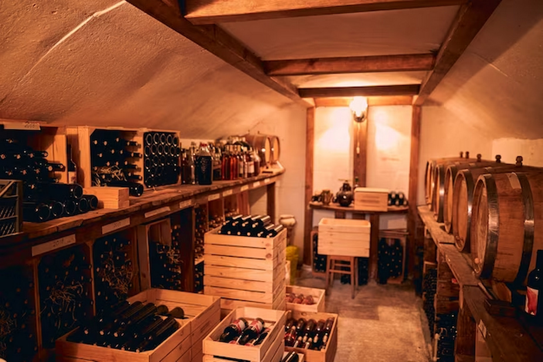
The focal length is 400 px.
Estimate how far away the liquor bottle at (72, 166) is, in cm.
248.2
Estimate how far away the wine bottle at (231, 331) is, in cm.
282.2
